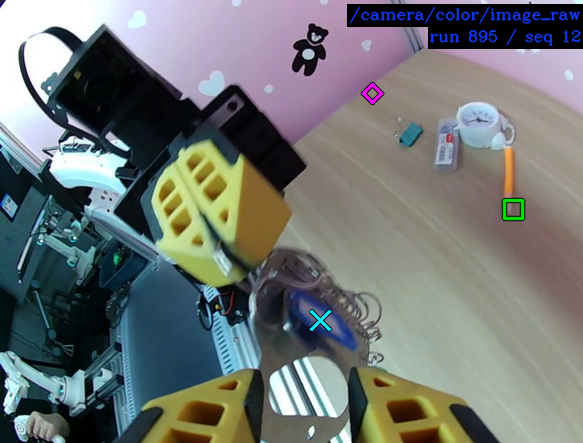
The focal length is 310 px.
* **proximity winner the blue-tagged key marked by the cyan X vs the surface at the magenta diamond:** The blue-tagged key marked by the cyan X.
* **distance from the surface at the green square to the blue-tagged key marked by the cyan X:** 41.8 cm.
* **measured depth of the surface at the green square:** 37.9 cm.
